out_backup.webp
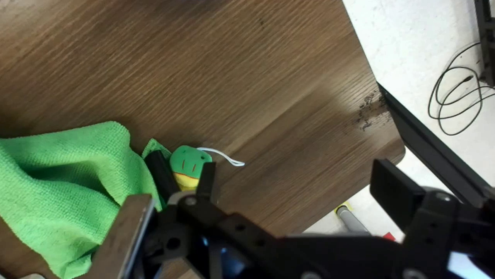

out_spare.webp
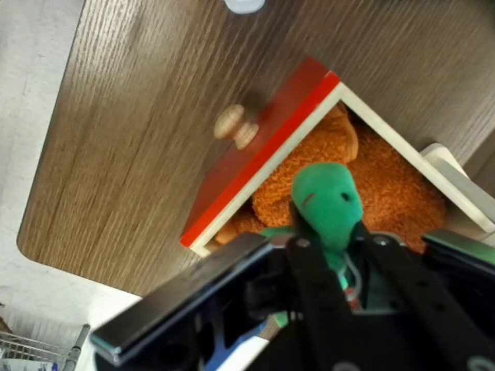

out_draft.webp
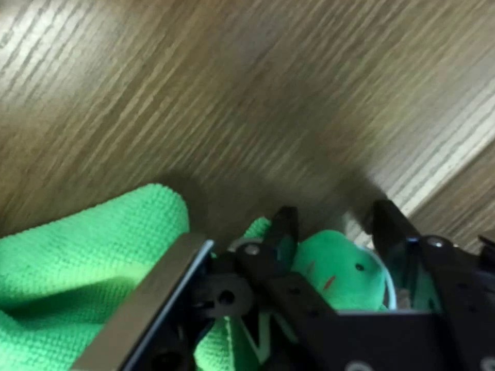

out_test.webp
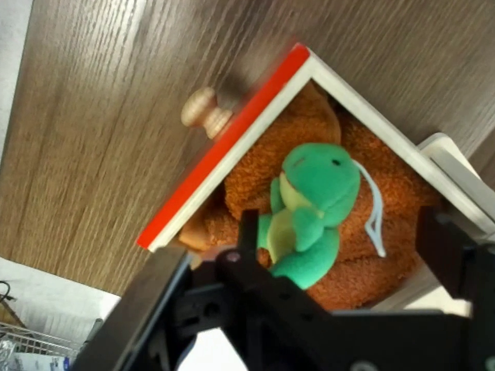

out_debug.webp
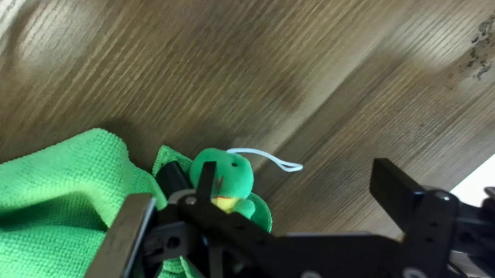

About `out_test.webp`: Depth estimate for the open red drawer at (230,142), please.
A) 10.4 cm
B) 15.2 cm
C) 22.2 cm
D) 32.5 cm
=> B
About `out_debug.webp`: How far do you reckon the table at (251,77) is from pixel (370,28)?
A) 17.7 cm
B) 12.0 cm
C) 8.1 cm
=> C
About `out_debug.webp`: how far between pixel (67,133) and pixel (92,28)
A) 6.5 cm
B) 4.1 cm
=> A
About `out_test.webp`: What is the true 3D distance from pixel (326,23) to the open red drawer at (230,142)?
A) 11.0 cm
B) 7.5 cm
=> A
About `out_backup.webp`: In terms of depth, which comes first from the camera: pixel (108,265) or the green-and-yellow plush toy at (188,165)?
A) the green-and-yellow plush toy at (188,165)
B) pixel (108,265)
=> B
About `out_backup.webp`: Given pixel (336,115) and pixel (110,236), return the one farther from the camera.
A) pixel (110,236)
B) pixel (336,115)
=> B
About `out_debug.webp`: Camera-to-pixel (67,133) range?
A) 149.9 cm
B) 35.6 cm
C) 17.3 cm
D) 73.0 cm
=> C
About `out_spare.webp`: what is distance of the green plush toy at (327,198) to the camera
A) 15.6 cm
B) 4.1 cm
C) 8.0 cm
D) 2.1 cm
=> A
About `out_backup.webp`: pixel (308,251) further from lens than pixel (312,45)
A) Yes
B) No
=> B
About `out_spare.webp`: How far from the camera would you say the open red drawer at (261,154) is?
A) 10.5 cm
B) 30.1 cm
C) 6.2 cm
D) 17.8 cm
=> D
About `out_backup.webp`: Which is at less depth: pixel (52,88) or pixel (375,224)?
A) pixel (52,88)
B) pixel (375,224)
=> A
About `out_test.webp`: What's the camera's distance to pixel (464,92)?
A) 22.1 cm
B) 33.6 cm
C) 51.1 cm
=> A
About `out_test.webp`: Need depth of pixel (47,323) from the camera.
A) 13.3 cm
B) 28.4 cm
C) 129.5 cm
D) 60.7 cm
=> C
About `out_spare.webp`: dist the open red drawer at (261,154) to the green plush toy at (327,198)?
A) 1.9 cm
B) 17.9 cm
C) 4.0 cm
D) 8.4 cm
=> C
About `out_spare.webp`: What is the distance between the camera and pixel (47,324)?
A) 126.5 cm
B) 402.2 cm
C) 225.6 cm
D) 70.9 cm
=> A
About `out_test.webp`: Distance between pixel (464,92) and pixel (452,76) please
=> 1.4 cm.
